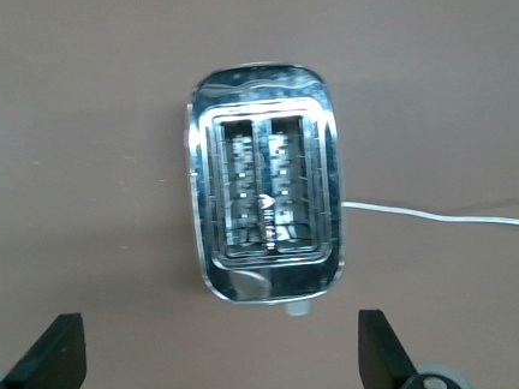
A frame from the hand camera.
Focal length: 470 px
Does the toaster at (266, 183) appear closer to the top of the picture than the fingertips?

Yes.

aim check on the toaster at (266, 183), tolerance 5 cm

Yes.

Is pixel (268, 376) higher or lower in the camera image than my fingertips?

Lower.

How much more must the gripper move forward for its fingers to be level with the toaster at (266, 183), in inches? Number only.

12.6

